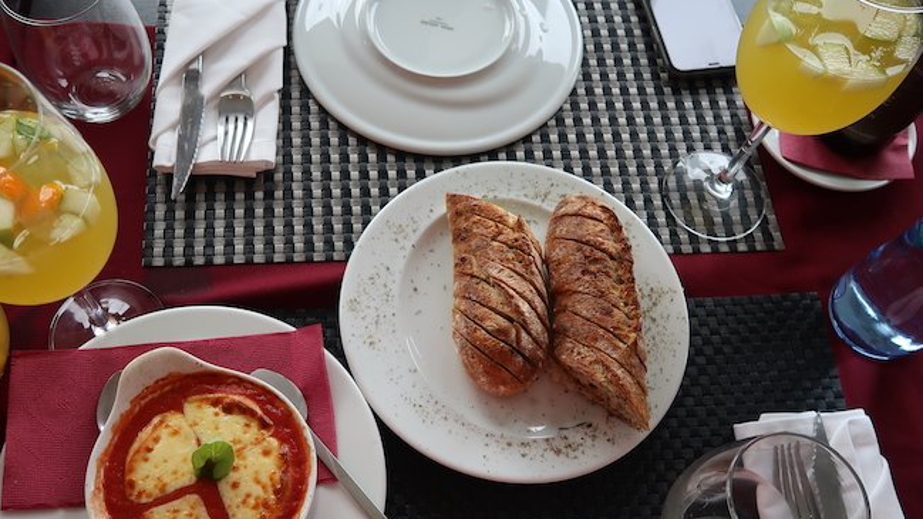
[request] How much distance separates the camera from the black woven placemat at [610, 495], in centimetres?
[reply] around 80.3 cm
[request] Estimate depth: the folded napkin at [77, 391]. Measure in centimetres.
[reply] around 76.0 cm
[request] how long the folded napkin at [77, 391] in real life
Measure in centimetres.
[reply] around 20.4 cm
